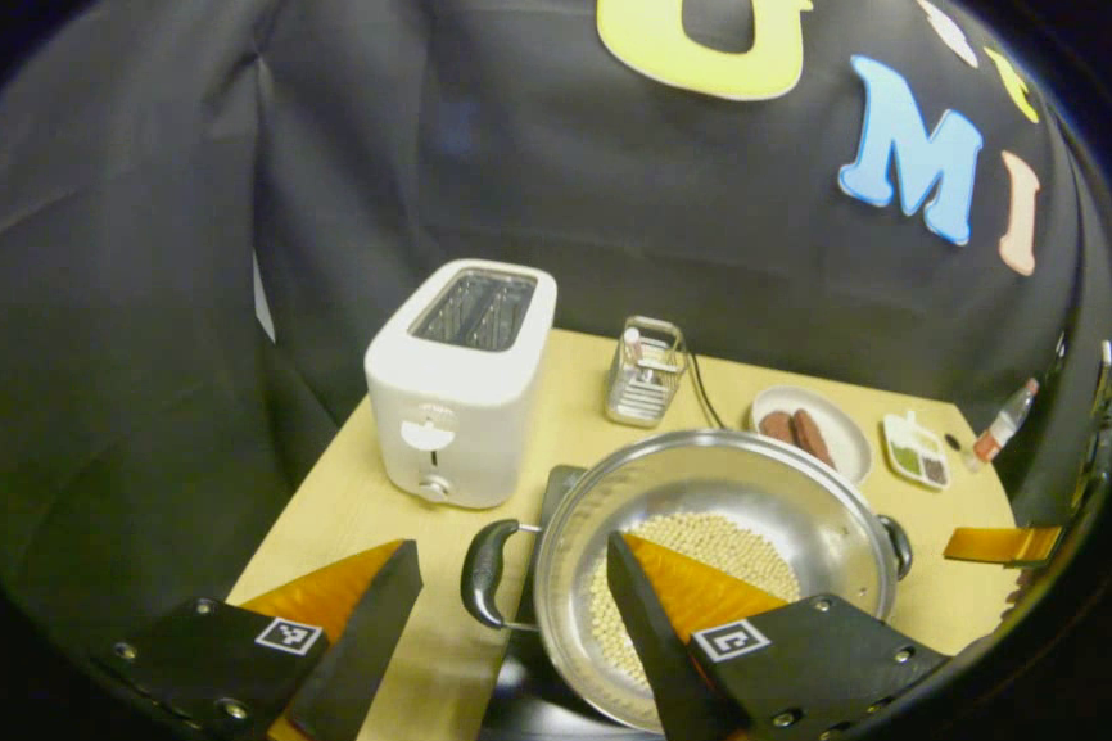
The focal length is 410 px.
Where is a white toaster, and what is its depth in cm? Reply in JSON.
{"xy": [459, 392], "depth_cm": 27.4}
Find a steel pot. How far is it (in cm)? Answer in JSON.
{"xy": [727, 486], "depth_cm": 29.7}
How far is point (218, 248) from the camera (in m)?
0.493
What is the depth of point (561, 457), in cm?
43.9
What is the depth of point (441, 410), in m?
0.280
